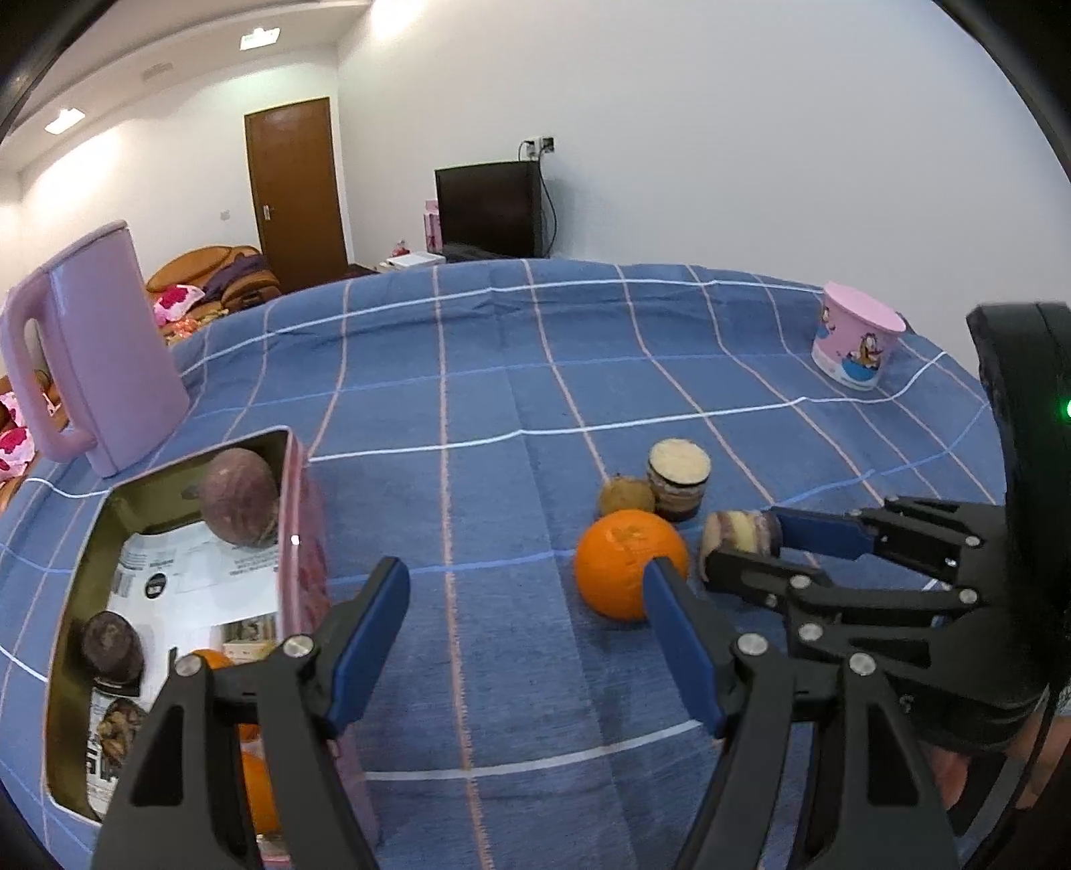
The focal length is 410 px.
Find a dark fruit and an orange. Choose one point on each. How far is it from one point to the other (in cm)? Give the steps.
Dark fruit: pixel (239, 494), depth ≈ 16.2 cm
Orange: pixel (615, 551), depth ≈ 14.8 cm
Difference across the image ≈ 17.2 cm
Depth difference = 16.2 − 14.8 = 1.4 cm
Total distance = √(difference across the image² + depth difference²) = √(17.2² + 1.4²) = 17.3 cm
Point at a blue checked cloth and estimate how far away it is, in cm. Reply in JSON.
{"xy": [466, 406], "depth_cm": 28.4}
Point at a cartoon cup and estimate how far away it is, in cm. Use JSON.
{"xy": [857, 336], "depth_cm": 28.5}
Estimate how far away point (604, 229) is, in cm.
132.4
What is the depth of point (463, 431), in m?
0.262
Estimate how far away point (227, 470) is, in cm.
16.3
